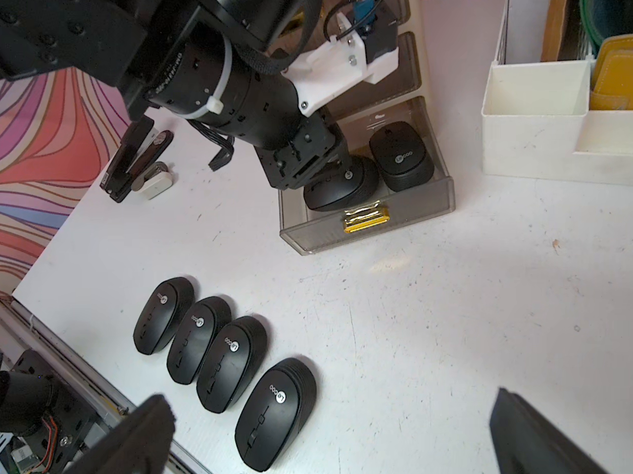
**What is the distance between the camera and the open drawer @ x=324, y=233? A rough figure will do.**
It's roughly 16 inches from the lens.

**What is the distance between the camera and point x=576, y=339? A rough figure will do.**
It's roughly 11 inches from the lens.

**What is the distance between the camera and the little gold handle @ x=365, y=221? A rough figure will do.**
It's roughly 15 inches from the lens.

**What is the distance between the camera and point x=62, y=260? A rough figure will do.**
It's roughly 25 inches from the lens.

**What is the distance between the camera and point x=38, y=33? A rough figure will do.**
It's roughly 6 inches from the lens.

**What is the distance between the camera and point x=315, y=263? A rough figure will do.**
It's roughly 17 inches from the lens.

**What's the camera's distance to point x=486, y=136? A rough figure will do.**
Estimated at 14 inches.

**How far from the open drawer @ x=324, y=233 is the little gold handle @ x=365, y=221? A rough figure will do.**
About 2 inches.

